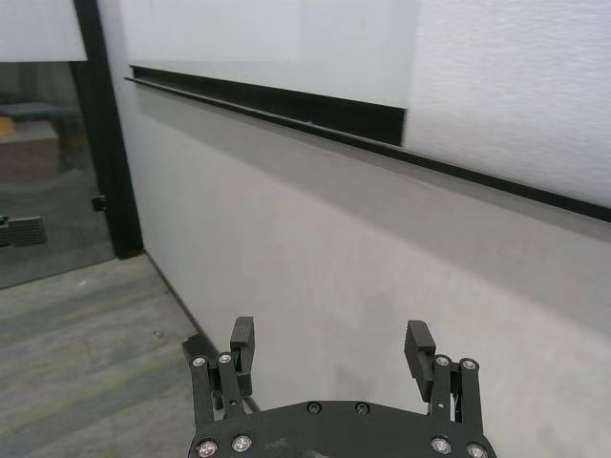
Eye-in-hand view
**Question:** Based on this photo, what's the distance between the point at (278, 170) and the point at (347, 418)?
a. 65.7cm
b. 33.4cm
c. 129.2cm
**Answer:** a

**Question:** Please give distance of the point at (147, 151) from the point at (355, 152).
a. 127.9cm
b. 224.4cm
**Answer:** a

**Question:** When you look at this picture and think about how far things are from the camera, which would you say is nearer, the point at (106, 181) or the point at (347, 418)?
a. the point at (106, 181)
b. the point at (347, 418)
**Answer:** b

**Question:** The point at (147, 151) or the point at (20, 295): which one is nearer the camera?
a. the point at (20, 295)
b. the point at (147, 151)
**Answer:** b

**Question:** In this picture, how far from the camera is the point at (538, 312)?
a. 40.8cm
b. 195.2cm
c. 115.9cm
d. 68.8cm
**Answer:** a

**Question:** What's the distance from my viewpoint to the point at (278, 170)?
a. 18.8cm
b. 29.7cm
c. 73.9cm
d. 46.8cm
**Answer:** c

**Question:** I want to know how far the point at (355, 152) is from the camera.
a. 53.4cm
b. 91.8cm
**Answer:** a

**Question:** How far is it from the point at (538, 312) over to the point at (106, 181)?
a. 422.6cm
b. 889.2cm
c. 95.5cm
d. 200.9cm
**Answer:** d

